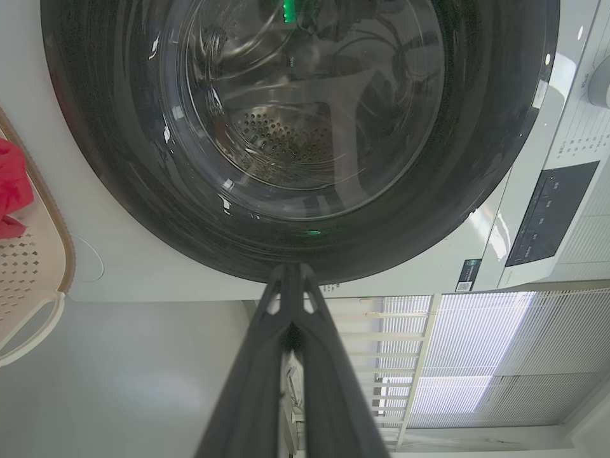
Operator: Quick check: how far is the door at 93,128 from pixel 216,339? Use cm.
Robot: 107.6
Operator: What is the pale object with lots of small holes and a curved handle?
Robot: It is a plastic basket.
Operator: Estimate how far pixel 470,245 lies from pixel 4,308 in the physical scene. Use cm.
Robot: 58.9
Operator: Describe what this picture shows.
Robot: A dark gripper is in front of a white front-loading washing machine, with a laundry basket off to one side and a bright window area in the background.
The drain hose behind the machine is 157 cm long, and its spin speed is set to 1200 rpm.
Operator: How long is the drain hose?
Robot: The drain hose is 157 cm long.
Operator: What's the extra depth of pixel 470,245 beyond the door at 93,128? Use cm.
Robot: 11.0
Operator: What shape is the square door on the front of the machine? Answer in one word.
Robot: Round
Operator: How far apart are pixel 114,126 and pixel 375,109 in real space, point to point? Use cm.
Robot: 28.1
